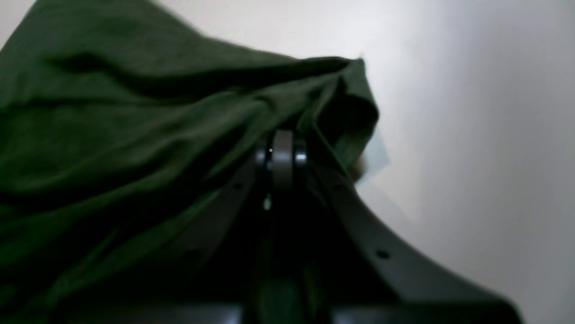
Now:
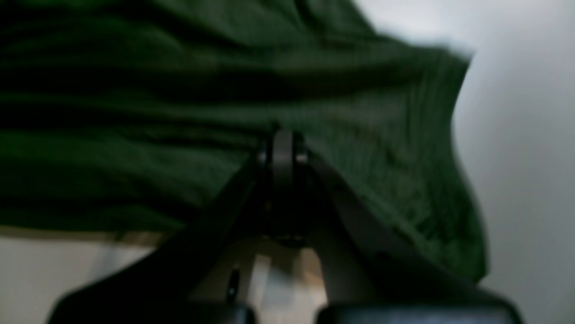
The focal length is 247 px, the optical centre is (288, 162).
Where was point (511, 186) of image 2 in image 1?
[560, 243]
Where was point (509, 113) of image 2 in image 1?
[512, 113]
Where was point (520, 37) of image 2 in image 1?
out of view
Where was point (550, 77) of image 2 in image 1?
[556, 26]
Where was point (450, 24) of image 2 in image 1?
[373, 12]
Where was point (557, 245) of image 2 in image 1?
out of view
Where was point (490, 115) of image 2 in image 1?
[482, 130]
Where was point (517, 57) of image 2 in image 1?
[493, 17]
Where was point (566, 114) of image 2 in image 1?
out of view
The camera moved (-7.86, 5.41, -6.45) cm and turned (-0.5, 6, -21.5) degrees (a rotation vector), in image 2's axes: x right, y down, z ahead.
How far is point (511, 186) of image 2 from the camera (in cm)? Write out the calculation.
Same point in image 1: (560, 243)
Lens distortion: too large to triangulate
Depth by eye ≈ 17.9 cm
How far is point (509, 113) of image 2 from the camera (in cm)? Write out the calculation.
Same point in image 1: (512, 113)
Lens distortion: small
Corrected for the turn = (512, 113) rotated by (0.5, -6, 21.5) degrees = (472, 189)
Disparity in y = 189 − 113 = 76 px
Pixels from centre = 189 − 162 = 27 px
Depth = (focal length × move down − pixels from centre × move ahead) ÷ disparity = (247 × 5.41 − 27 × (-6.45)) ÷ 76 = (1336.27 − (-174.15)) ÷ 76 = 1510.42 ÷ 76 = 19.9 cm
